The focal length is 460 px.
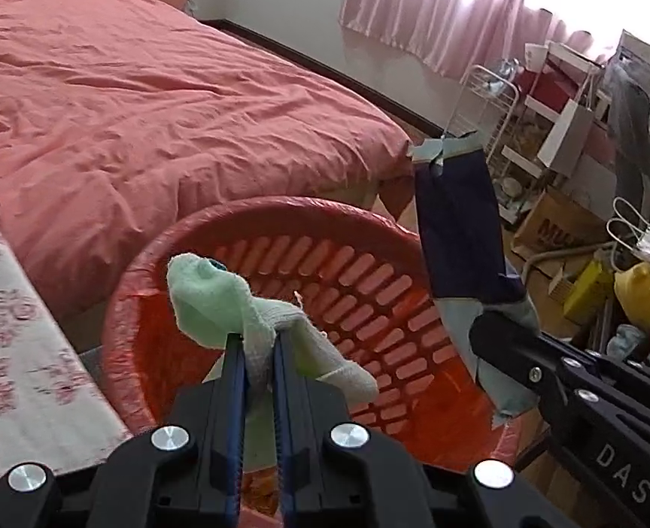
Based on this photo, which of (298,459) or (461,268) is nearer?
(298,459)

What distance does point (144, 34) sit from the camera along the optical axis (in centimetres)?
129.7

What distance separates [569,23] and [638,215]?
1.32 metres

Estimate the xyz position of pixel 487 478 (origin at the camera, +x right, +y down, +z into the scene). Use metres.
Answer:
(0.028, 0.036, 0.070)

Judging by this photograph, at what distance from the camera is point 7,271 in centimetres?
23.1

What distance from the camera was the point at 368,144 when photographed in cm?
112.1

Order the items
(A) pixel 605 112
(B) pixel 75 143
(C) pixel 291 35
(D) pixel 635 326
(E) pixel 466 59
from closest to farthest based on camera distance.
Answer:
(B) pixel 75 143 → (D) pixel 635 326 → (A) pixel 605 112 → (E) pixel 466 59 → (C) pixel 291 35

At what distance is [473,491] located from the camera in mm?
68

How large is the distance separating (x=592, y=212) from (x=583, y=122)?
352 mm

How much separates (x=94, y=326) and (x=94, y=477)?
26.29 inches

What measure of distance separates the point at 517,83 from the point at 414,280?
169.4cm

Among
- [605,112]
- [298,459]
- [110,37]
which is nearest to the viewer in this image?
[298,459]

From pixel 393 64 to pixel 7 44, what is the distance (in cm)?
199.6

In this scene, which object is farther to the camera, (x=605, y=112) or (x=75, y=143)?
(x=605, y=112)

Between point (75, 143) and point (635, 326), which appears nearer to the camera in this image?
point (75, 143)

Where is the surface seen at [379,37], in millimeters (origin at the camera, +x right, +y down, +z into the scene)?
(335, -1247, 2368)

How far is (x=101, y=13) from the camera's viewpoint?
138.1cm

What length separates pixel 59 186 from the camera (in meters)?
0.65

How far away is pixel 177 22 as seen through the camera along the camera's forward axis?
4.821 ft

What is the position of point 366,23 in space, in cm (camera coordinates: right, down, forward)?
(26.6, -134.1, 236.7)

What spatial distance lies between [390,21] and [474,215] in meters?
2.53

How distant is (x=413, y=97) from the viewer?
2.46 meters

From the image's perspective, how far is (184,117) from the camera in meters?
0.91
